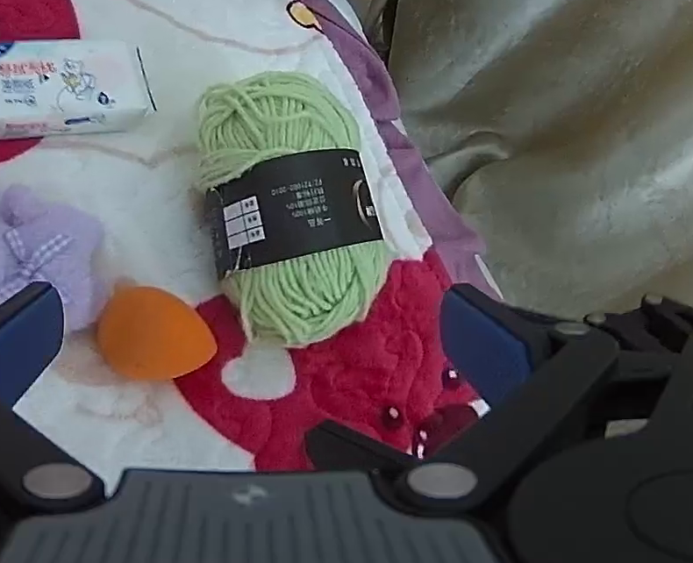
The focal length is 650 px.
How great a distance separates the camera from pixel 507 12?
64.2 cm

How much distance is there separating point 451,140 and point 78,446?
0.603 m

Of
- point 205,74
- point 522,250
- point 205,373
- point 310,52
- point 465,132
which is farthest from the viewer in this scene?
point 465,132

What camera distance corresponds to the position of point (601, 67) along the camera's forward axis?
2.080ft

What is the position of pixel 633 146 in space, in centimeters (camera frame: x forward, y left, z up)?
(58.1, -28.0, 11.6)

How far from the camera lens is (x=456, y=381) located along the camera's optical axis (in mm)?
370

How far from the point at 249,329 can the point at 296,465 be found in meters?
0.071

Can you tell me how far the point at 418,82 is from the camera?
73.7 centimetres

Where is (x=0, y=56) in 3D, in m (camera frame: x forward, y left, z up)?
(0.255, 0.157, 0.098)

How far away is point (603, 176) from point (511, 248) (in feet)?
0.427

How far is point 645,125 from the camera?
57.3 cm

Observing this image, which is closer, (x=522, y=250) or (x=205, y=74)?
(x=205, y=74)

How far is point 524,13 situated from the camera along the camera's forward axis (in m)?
0.636

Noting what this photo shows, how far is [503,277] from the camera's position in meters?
0.700

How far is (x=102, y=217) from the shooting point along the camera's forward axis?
0.934ft

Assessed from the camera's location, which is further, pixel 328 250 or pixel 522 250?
pixel 522 250

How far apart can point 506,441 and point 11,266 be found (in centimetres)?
20.7

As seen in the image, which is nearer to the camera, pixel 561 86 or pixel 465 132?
pixel 561 86

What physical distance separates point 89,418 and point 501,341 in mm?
196

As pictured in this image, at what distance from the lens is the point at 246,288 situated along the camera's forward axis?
0.278 m

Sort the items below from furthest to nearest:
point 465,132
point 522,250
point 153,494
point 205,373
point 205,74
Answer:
point 465,132, point 522,250, point 205,74, point 205,373, point 153,494

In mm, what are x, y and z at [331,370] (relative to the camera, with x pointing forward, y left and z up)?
(332, 7, -45)
